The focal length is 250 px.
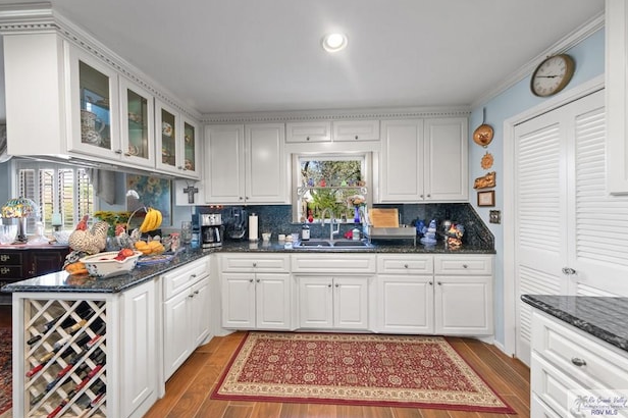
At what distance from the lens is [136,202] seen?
3073 mm

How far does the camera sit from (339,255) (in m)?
2.50

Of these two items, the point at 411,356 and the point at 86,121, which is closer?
the point at 86,121

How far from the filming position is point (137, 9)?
1375 mm

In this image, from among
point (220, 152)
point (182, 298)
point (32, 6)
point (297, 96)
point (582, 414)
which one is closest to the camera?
point (582, 414)

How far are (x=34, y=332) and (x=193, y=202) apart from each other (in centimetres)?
166

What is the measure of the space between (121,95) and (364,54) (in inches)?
68.4

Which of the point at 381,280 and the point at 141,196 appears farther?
the point at 141,196

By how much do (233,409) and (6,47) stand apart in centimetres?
251

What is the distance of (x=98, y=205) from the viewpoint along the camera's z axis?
3303mm

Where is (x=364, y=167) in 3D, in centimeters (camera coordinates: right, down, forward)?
(61, -50, 306)

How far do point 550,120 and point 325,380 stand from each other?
252cm

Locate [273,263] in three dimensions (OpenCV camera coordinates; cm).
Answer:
(-40, 55, 255)

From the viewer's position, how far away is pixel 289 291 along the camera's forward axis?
252 cm

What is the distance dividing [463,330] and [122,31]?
3.51 metres

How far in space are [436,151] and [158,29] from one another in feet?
8.46

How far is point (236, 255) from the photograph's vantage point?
101 inches

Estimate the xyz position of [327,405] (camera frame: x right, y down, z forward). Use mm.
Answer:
(94, 1308, 1694)

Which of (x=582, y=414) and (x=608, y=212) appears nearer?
(x=582, y=414)

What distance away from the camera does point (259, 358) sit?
2.20 m

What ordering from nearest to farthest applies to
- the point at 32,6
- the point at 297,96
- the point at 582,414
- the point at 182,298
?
the point at 582,414 → the point at 32,6 → the point at 182,298 → the point at 297,96

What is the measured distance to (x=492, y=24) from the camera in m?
1.49

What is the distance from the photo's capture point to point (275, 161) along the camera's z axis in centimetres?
286
